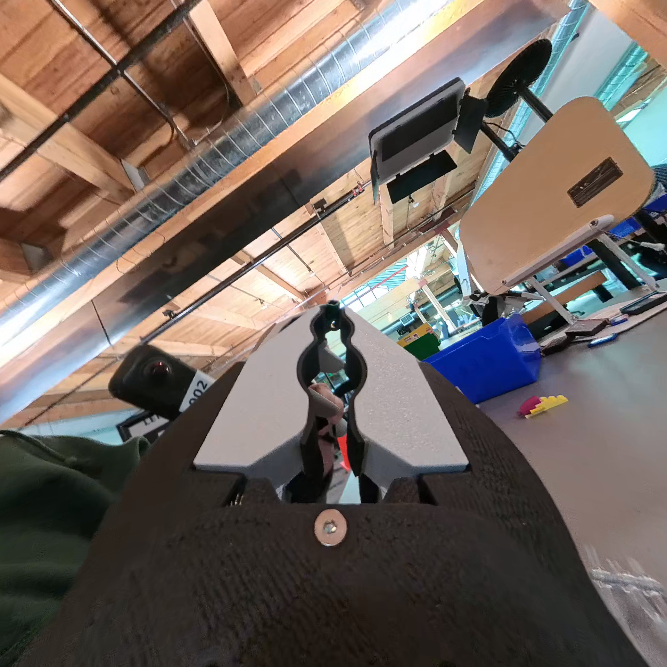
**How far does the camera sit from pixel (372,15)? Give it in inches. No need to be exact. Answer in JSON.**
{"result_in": 69}

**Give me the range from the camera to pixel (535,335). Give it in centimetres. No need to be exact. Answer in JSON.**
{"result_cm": 77}

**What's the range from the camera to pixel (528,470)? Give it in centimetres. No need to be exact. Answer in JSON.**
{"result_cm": 6}

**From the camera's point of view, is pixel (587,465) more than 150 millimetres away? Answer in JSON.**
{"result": true}

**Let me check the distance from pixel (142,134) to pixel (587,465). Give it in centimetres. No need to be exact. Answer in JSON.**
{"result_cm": 328}

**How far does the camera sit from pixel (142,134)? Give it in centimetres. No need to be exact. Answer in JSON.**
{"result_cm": 233}

